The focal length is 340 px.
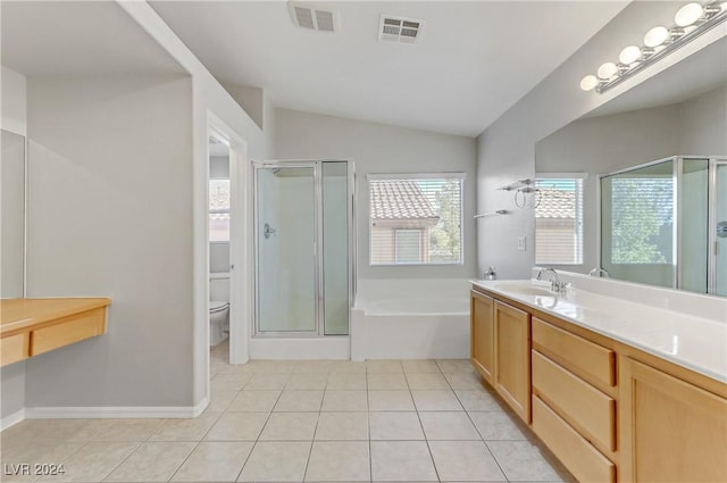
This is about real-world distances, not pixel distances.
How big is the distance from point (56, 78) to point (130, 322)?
64.8 inches

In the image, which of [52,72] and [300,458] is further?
[52,72]

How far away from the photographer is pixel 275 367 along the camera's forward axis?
3.09 meters

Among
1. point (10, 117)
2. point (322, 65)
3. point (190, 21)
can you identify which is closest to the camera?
point (10, 117)

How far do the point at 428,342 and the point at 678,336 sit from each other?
7.09ft

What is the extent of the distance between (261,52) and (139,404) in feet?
9.35

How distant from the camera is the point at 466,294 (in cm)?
427

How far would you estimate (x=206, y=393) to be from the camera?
237 cm

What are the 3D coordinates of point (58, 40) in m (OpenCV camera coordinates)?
(-1.62, -1.07, 1.80)

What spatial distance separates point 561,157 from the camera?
246 cm

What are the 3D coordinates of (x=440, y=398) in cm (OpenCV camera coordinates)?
(55, 113, 244)

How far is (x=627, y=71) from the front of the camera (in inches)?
73.0

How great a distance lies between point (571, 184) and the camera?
2.35 m

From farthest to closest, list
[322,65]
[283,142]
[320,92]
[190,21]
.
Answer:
[283,142] > [320,92] > [322,65] > [190,21]

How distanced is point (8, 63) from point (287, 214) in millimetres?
2178

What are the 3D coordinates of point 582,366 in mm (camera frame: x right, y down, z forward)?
(929, 531, 1437)

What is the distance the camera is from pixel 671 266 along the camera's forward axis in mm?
1623

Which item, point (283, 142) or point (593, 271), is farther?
point (283, 142)

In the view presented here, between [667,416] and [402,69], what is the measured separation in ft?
9.16

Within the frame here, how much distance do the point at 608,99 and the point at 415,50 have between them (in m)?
1.35

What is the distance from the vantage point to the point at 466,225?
171 inches

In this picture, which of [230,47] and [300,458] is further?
[230,47]

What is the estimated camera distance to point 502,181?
3471 millimetres
